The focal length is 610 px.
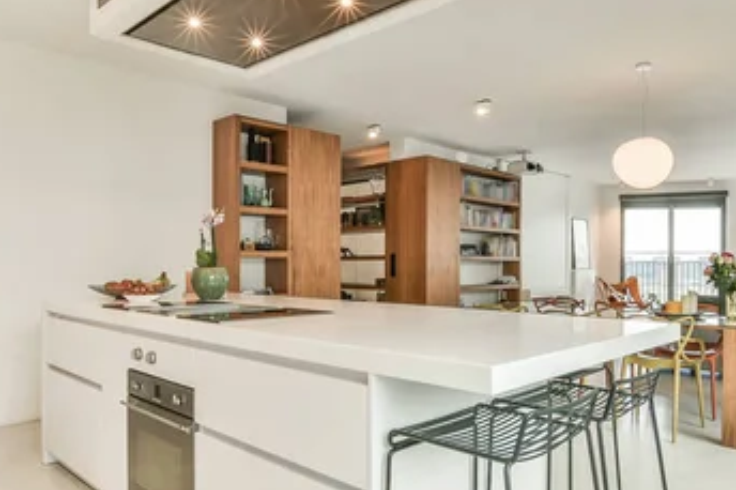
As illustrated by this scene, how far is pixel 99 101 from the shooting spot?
4565 millimetres

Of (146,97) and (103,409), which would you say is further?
(146,97)

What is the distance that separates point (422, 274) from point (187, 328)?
4.40m

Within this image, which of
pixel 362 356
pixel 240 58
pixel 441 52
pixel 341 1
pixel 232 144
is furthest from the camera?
pixel 232 144

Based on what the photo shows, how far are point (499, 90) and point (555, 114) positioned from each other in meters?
0.99

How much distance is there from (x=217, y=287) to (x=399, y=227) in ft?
12.6

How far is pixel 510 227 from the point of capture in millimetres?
7904

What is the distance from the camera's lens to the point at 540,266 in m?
8.41

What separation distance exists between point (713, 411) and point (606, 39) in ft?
8.86

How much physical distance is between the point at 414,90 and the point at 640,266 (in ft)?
24.7

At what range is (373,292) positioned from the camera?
7.11 metres

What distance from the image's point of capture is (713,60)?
13.5 ft

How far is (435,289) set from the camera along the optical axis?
21.1 feet

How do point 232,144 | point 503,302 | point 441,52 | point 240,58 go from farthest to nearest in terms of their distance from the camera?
point 503,302 > point 232,144 > point 441,52 > point 240,58

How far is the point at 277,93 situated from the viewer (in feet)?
17.0

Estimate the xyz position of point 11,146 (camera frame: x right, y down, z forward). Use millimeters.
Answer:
(-2313, -638, 4186)

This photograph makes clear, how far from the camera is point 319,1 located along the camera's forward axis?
2346 millimetres

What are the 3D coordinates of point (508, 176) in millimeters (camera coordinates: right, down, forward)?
(1782, -859, 7677)

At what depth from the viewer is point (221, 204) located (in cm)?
506

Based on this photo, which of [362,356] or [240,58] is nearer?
[362,356]

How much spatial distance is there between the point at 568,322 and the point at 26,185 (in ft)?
12.1

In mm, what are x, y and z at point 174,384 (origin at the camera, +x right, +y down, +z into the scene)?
(-679, 494, 2202)
